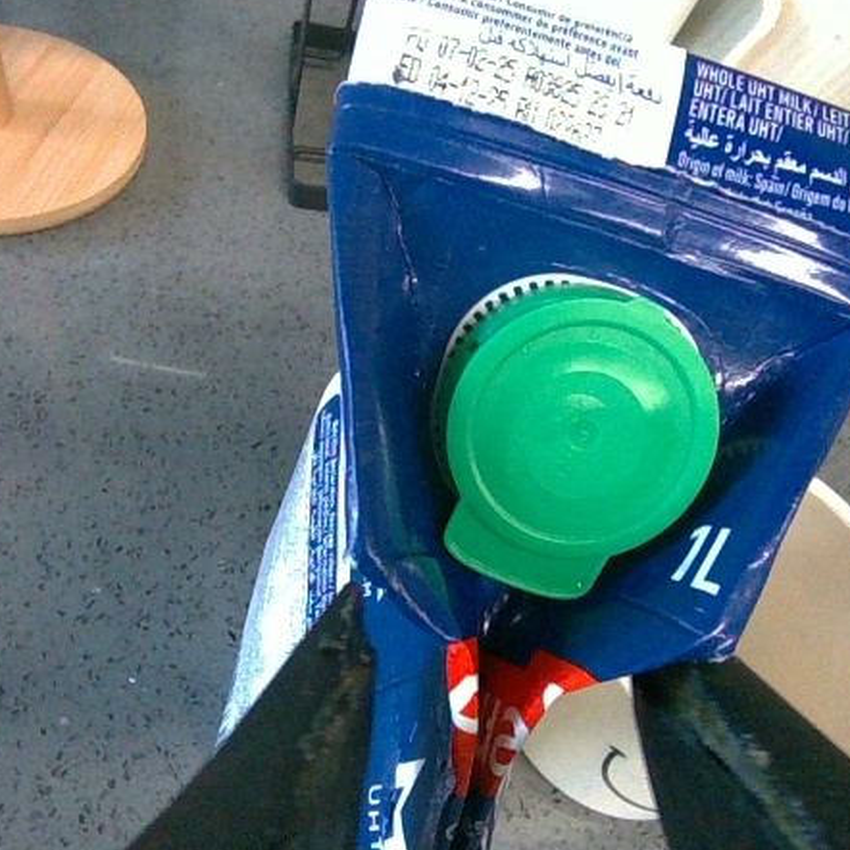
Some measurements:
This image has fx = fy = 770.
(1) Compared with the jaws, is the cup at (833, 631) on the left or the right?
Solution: To line up with the cup at (833, 631), the gripper must shift right.
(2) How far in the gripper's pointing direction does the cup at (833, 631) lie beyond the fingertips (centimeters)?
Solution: In the pointing direction, the distance still to close between the jaws and the cup at (833, 631) is 8.1cm.
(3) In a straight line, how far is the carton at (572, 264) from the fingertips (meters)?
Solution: The straight-line distance between the gripper tips and the carton at (572, 264) is 0.045m.
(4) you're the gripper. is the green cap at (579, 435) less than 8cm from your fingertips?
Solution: yes
